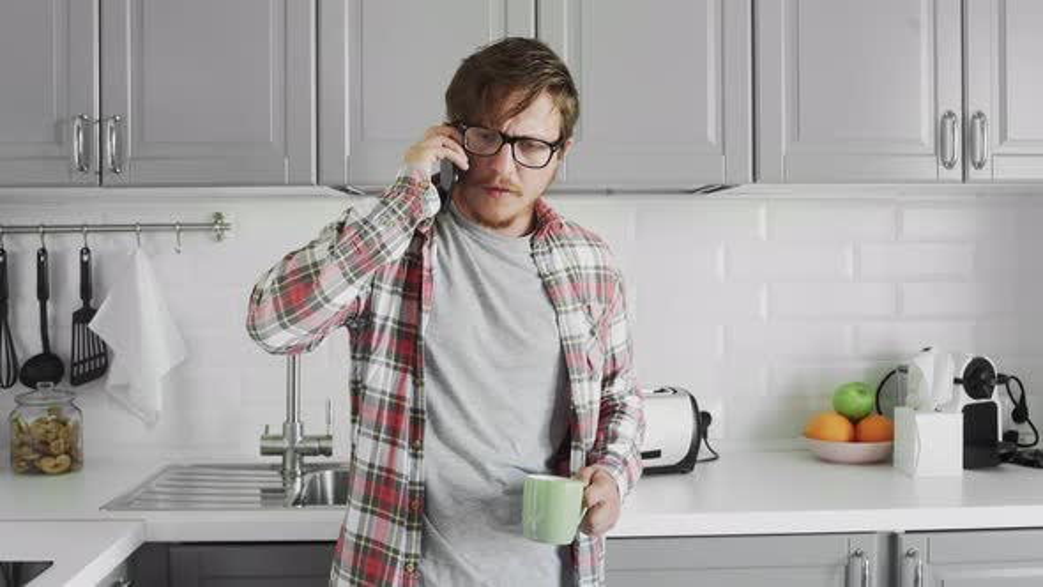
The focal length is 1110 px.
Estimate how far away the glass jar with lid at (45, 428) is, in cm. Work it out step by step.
Edges: (47, 382), (47, 475)
Physical size ≈ 20.2 cm
Apparent size = 475 - 382 = 93 px
Distance = focal length × physical size / apparent size = 1110 × 20.2 / 93 = 241.1 cm
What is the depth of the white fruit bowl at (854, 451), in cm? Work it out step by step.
Edges: (808, 449), (892, 451)
Physical size ≈ 19.0 cm
Apparent size = √((892 - 808)² + (451 - 449)²) = 84 px
Distance = focal length × physical size / apparent size = 1110 × 19.0 / 84 = 251.1 cm
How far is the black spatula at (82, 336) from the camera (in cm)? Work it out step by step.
Edges: (88, 246), (88, 382)
Physical size ≈ 31.6 cm
Apparent size = 382 - 246 = 136 px
Distance = focal length × physical size / apparent size = 1110 × 31.6 / 136 = 257.9 cm
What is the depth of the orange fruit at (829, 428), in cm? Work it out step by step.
Edges: (804, 427), (854, 429)
Physical size ≈ 11.4 cm
Apparent size = √((854 - 804)² + (429 - 427)²) = 50 px
Distance = focal length × physical size / apparent size = 1110 × 11.4 / 50 = 253.1 cm
